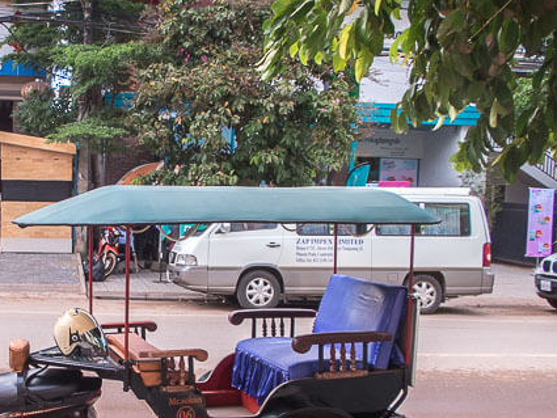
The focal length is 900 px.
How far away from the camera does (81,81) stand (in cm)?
1920

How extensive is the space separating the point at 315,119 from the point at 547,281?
5.21m

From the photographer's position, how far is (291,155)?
17.3 m

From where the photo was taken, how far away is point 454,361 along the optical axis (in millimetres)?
10749

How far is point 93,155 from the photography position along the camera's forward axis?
855 inches

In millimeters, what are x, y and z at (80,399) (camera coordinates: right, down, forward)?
(-1203, 1154, 5369)

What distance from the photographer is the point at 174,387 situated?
5282mm

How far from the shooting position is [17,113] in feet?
72.1

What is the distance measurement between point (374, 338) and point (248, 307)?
9670 mm

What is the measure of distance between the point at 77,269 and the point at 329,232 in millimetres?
6082

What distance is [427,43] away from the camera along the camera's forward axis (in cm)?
450

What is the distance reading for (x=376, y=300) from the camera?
5.85m

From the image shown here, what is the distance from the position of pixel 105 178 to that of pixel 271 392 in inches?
753

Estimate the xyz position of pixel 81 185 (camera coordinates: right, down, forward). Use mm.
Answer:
(-4463, -533, 20355)

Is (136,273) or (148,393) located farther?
(136,273)

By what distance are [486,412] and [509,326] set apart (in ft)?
19.2

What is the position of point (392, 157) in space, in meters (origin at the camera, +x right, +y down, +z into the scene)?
(3.51, -1.56, 28.05)

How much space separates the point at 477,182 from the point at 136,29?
10.8 metres

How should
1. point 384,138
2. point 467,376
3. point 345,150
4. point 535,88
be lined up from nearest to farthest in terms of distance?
1. point 535,88
2. point 467,376
3. point 345,150
4. point 384,138

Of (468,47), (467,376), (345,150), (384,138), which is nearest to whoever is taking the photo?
(468,47)

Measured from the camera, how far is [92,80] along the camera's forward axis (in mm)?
18923

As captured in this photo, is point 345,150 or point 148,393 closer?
point 148,393

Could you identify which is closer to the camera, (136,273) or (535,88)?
(535,88)
